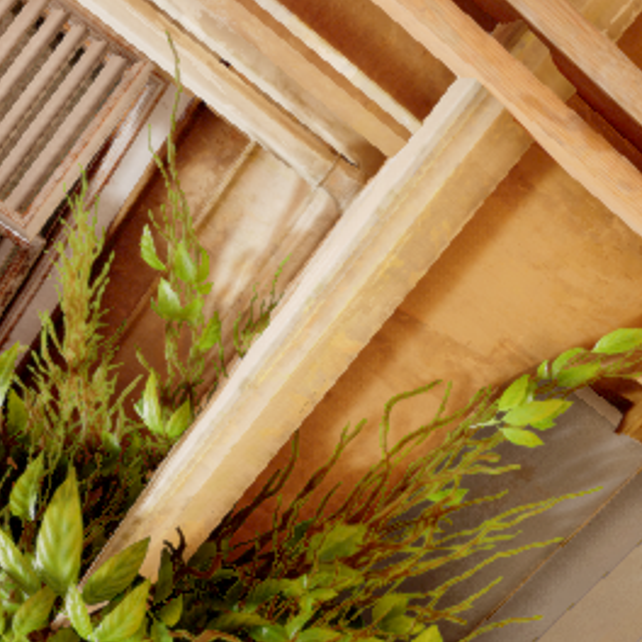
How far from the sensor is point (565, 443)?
220 cm

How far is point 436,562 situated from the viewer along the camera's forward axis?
211 cm

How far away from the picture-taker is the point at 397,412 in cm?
200

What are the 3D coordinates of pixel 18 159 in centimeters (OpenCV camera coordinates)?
(-74, -38, 195)

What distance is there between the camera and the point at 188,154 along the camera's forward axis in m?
2.11

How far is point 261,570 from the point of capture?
210cm

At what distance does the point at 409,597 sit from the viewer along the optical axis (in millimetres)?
2138

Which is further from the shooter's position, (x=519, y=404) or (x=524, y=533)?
(x=524, y=533)

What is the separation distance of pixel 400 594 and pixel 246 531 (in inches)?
18.7

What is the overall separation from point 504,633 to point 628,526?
0.54 m

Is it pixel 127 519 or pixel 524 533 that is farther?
pixel 524 533

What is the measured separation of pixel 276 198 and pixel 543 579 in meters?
1.46

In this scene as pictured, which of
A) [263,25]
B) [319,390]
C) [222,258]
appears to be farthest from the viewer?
[222,258]

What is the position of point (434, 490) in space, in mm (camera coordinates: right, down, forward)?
(303, 459, 2047)

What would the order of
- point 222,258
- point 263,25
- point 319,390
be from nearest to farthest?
point 263,25 < point 319,390 < point 222,258

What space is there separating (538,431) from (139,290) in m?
1.19

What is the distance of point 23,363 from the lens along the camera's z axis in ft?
7.29

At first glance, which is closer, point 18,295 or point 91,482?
point 91,482

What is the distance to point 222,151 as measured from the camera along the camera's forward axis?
2.11m

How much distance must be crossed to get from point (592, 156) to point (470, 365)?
591 millimetres

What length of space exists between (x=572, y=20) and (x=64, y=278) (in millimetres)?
1244

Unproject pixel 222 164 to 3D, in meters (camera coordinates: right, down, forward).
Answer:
(-0.26, -0.40, 2.12)

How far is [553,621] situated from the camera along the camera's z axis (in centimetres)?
248
